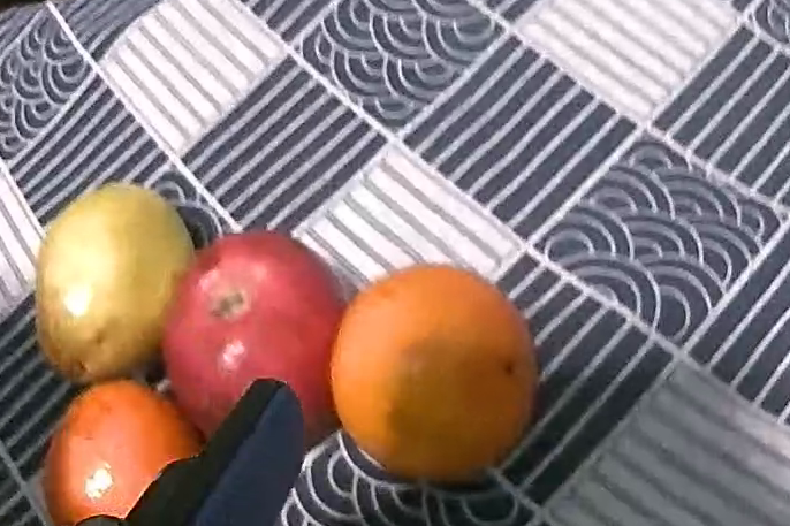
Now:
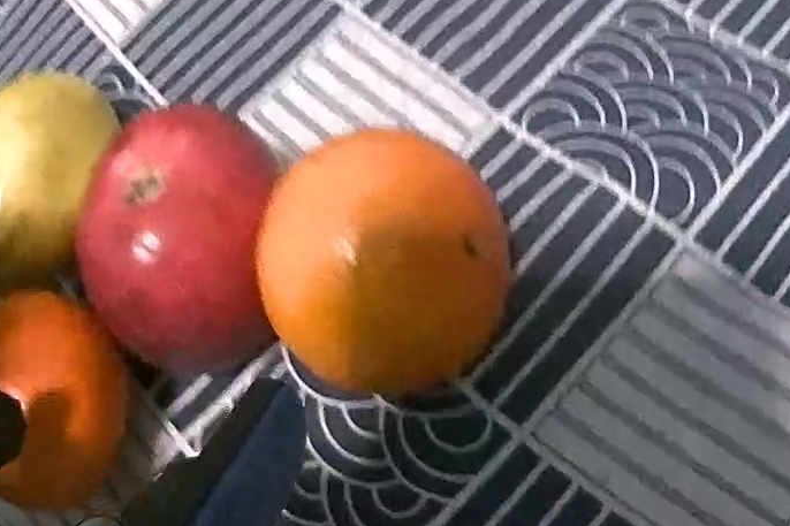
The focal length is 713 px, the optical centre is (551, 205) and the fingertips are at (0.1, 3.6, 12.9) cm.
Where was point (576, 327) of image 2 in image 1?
[588, 426]
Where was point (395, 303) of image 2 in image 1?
[446, 411]
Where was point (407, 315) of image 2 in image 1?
[454, 421]
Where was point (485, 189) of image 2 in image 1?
[515, 311]
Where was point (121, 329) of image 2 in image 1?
[206, 424]
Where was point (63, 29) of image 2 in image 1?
[124, 133]
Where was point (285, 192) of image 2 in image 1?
[354, 318]
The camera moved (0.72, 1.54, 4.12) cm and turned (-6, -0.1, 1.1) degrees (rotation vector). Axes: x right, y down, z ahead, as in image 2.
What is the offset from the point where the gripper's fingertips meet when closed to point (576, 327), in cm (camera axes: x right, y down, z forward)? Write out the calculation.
Same point in image 1: (588, 426)
Lens distortion: too large to triangulate
Estimated depth ≈ 19.9 cm
Right of the camera = (x − centre x) × depth ÷ focal length = (576 − 551) × 19.9 ÷ 713 = 0.7 cm
Down from the camera = (y − centre y) × depth ÷ focal length = (327 − 205) × 19.9 ÷ 713 = 3.4 cm
Offset = (right, down, depth) − fingertips = (0.7, 3.4, 19.9) − (0.1, 3.6, 12.9) = (0.6, -0.2, 7.0) cm
Between the fingers? no
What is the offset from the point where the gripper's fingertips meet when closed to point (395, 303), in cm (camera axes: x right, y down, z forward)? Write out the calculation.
Same point in image 1: (446, 411)
Lens distortion: small
Without the rotation = (446, 411) rotated by (6, 0.1, -1.1) degrees = (453, 334)
Parallax in x = 453 − 395 = 58 px
Pixels from centre = 453 − 551 = -98 px
Depth = (focal length × move right − pixels from centre × move ahead) ÷ parallax = (713 × 0.72 − (-98) × 4.12) ÷ 58 = (513.36 − (-403.76)) ÷ 58 = 917.12 ÷ 58 = 15.8 cm
Right of the camera = (x − centre x) × depth ÷ focal length = (395 − 551) × 15.8 ÷ 713 = -3.5 cm
Down from the camera = (y − centre y) × depth ÷ focal length = (303 − 205) × 15.8 ÷ 713 = 2.2 cm
Offset = (right, down, depth) − fingertips = (-3.5, 2.2, 15.8) − (0.1, 3.6, 12.9) = (-3.6, -1.4, 2.9) cm
Between the fingers? no
